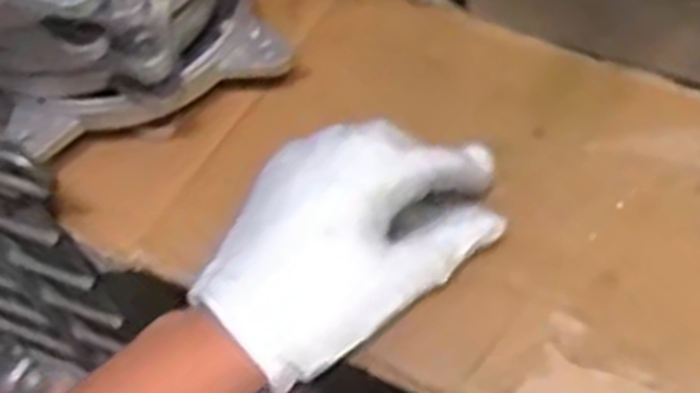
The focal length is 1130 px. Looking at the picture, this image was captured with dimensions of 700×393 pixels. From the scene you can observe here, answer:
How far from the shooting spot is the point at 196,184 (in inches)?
22.47

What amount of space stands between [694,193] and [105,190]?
0.944ft

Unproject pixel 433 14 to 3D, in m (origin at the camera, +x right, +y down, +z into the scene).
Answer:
(0.045, -0.098, 0.598)

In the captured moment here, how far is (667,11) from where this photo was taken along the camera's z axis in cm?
53.2

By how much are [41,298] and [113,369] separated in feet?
0.74

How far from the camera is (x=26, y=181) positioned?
0.52 metres

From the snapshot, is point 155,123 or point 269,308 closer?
point 269,308

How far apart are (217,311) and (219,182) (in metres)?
0.10

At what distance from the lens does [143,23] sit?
485 millimetres

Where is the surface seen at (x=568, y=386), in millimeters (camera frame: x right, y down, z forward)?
(93, 81, 482)

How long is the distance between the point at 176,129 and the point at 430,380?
0.19 metres

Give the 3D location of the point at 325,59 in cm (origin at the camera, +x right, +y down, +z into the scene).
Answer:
(-1.3, -7.2, 59.6)

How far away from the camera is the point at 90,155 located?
0.58 meters

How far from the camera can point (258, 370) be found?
0.48m

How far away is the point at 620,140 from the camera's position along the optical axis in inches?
21.24

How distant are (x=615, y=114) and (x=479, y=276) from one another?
112 mm

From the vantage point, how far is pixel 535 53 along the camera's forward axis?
57.3cm

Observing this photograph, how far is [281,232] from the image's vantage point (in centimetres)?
48.4

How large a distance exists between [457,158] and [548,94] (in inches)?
3.16
